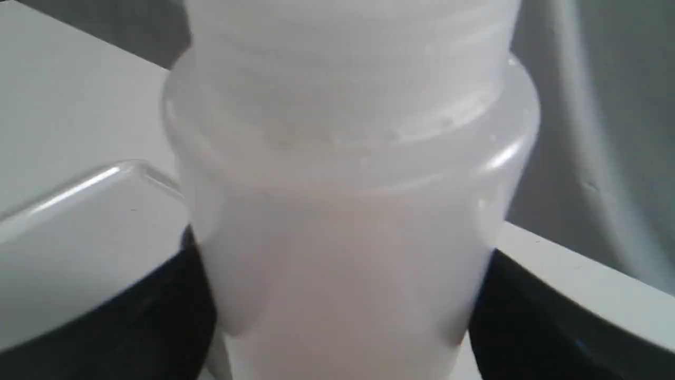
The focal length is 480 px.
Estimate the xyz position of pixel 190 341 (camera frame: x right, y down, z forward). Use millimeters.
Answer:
(-32, 38, 103)

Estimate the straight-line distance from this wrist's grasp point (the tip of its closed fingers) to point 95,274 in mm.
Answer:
372

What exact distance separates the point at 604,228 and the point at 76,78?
112.2 centimetres

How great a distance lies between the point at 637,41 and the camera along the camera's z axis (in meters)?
0.963

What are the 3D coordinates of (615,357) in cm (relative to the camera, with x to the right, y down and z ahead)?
(3.8, 2.7, 6.8)

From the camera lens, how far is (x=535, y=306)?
8.6 cm

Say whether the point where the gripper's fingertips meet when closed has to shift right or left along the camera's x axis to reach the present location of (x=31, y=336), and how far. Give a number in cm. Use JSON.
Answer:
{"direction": "left", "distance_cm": 23.6}

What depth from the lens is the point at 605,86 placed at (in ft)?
3.346

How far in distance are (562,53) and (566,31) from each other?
0.045 meters

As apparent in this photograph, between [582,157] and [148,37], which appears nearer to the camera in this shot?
[582,157]

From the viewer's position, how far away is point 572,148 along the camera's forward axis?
109.5 cm

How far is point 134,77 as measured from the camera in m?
0.688

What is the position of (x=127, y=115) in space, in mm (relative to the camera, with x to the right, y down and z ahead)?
(-272, -59, 613)

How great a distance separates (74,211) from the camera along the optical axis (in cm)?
47.1

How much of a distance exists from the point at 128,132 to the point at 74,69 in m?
0.180

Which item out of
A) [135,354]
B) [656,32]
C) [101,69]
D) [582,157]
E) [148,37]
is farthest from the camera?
[148,37]

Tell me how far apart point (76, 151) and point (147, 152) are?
7.5 centimetres

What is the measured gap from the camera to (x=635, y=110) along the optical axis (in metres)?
1.010

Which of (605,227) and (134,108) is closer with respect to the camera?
(134,108)

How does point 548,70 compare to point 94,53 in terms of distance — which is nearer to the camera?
point 94,53

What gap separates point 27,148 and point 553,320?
597mm

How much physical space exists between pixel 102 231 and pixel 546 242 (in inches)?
18.11

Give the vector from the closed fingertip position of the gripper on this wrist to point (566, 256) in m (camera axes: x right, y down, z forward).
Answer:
(0.241, 0.072, 0.401)

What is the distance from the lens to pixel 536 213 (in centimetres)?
121.1

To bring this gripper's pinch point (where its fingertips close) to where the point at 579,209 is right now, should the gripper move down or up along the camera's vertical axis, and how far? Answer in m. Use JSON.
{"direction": "down", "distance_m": 0.083}

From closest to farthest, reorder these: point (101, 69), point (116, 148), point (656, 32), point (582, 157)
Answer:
1. point (116, 148)
2. point (101, 69)
3. point (656, 32)
4. point (582, 157)

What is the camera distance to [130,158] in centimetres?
54.7
